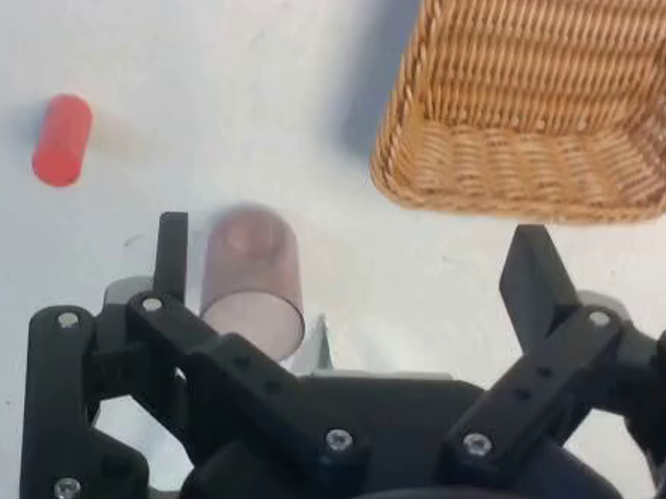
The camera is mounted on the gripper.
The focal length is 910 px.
What gripper opening do I need for the red cylinder? Tell me briefly.
Probably around 0.027 m.
please estimate depth for the red cylinder
Tell me briefly.
About 0.552 m from the camera.
